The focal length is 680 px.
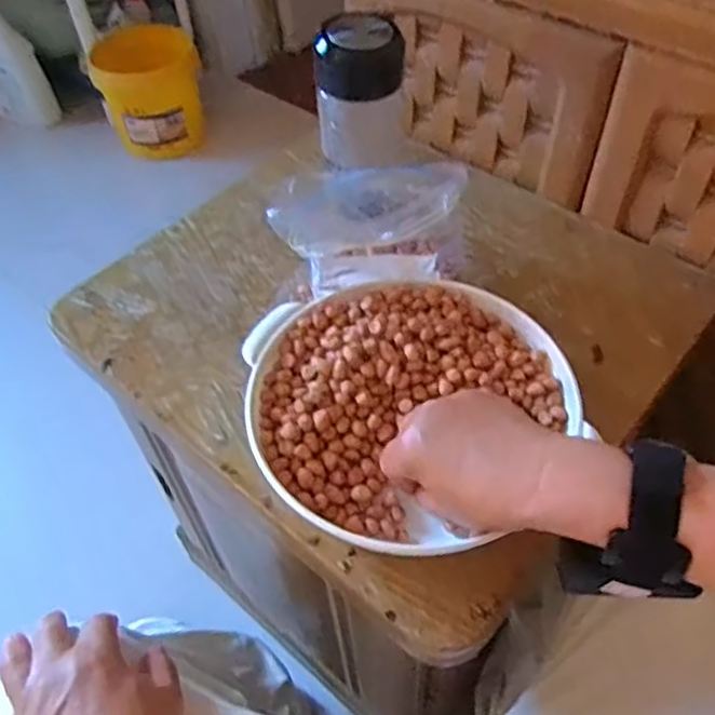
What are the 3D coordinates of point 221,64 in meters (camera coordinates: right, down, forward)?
(-0.377, -0.815, 1.898)

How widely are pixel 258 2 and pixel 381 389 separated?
5.596 ft

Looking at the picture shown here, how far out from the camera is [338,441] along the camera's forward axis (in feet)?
1.493

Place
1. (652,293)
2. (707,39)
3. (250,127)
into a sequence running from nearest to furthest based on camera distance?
(707,39)
(652,293)
(250,127)

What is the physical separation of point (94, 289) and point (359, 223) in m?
0.247

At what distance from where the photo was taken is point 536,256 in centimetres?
60.1

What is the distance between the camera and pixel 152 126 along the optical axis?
5.251ft

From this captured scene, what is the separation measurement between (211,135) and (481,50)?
153.6 cm

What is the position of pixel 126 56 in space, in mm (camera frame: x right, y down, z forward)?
(-534, -697, 1582)

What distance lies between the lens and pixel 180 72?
1.672 meters

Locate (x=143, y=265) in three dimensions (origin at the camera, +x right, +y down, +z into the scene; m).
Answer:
(-0.191, -0.082, 0.608)

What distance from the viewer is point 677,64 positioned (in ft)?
1.626

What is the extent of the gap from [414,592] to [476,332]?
0.192 metres

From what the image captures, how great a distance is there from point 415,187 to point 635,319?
212 mm

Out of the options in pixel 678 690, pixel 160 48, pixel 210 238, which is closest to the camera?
pixel 678 690

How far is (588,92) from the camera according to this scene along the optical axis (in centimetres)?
56.2

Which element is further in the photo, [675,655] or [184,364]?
[184,364]

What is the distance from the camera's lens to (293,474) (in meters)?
0.437

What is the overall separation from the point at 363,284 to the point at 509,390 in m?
0.139

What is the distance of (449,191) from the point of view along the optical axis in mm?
484

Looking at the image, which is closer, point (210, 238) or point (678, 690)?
point (678, 690)

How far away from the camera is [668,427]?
0.760 metres
